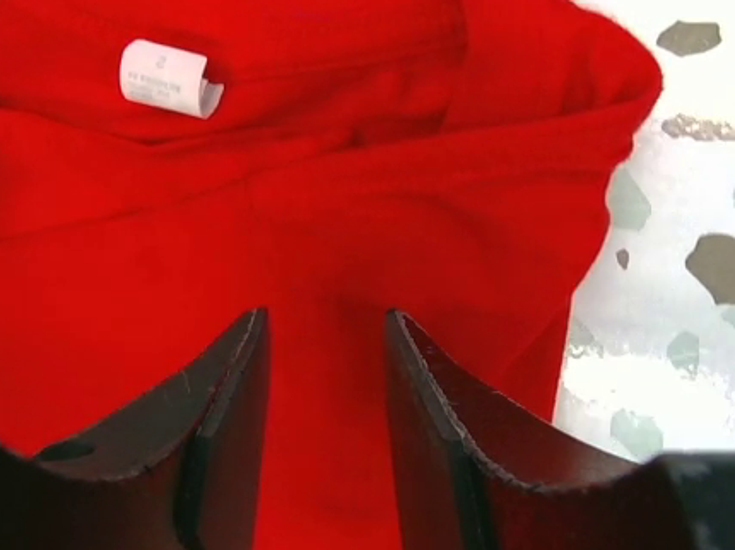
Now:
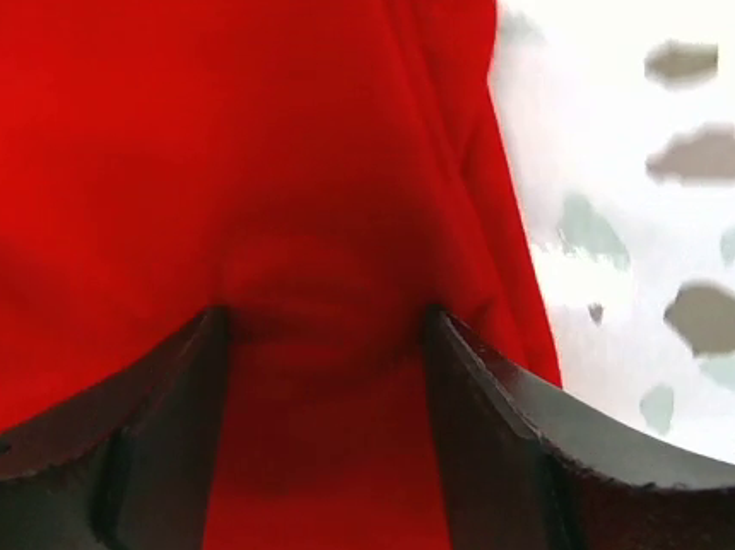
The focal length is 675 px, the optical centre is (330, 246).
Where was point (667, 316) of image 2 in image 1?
[688, 264]
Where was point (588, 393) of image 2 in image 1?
[616, 338]
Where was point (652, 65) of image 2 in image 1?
[663, 38]
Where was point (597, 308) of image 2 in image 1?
[623, 253]
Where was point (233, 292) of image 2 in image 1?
moved
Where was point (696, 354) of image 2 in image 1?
[718, 302]
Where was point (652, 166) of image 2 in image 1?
[667, 124]
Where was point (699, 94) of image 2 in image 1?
[706, 62]
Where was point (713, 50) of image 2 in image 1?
[716, 25]
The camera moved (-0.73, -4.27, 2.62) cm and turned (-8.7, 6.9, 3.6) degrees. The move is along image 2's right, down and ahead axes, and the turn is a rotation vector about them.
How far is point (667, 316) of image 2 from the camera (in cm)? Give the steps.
In image 1: (688, 264)
Lens distortion: small
With the camera's turn undone = (688, 264) rotated by (8.7, -6.9, -3.6) degrees = (590, 144)
Disparity in y = 144 - 316 = -172 px
Pixels from centre = 144 - 246 = -102 px
Depth = (focal length * move down - pixels from centre * move ahead) / disparity = (675 * (-4.27) - (-102) * 2.62) / (-172) = (-2882.25 - (-267.24)) / (-172) = -2615.01 / (-172) = 15.2 cm
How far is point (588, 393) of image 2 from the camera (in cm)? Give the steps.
In image 1: (616, 338)
Lens distortion: small
With the camera's turn undone = (616, 338) rotated by (8.7, -6.9, -3.6) degrees = (524, 218)
Disparity in y = 218 - 393 = -175 px
Pixels from centre = 218 - 246 = -28 px
Depth = (focal length * move down - pixels from centre * move ahead) / disparity = (675 * (-4.27) - (-28) * 2.62) / (-175) = (-2882.25 - (-73.36)) / (-175) = -2808.89 / (-175) = 16.1 cm
